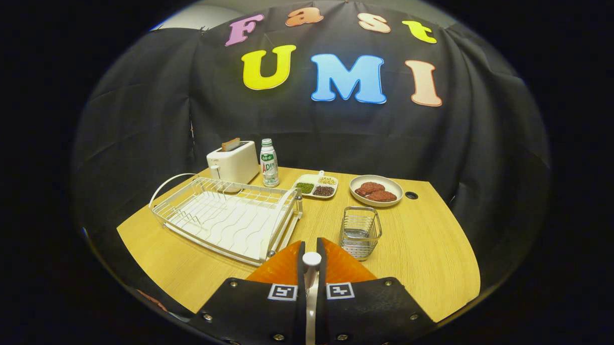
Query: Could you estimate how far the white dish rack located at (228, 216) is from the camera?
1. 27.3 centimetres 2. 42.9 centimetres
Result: 2
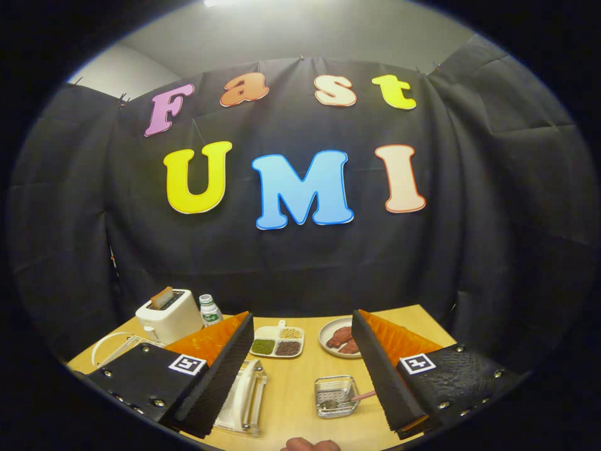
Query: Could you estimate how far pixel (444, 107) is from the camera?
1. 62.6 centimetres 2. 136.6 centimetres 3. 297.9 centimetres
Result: 1
